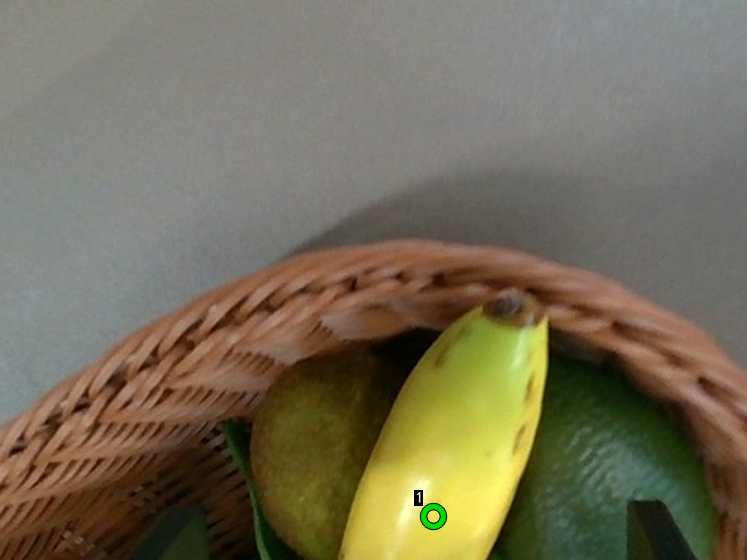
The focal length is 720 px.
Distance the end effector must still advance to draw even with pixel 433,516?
0.9 cm.
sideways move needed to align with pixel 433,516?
0.3 cm to the right.
